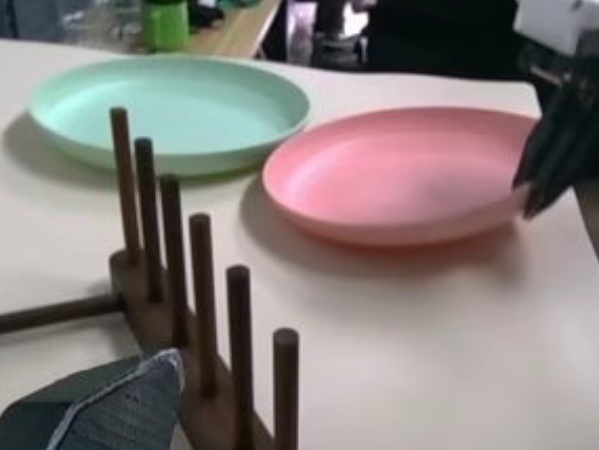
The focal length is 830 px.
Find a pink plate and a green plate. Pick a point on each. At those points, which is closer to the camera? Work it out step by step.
Pink plate: at (421, 175), depth: about 56.7 cm
Green plate: at (215, 114), depth: about 62.5 cm
Comparison: 56.7 < 62.5
Closer: pink plate
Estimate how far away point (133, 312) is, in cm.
37.3
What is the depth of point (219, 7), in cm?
142.8
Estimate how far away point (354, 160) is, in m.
0.579
